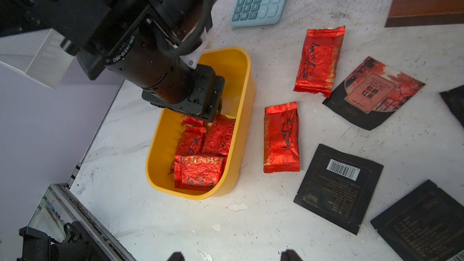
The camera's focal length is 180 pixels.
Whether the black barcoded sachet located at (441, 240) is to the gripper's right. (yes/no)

yes

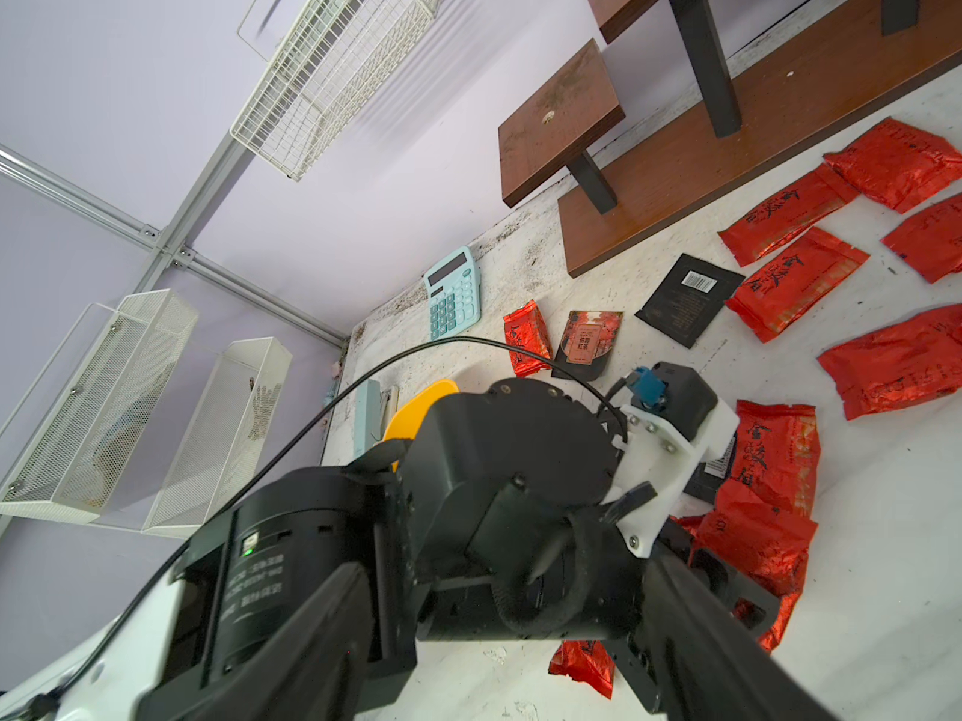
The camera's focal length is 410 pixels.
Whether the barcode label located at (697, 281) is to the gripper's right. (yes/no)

yes

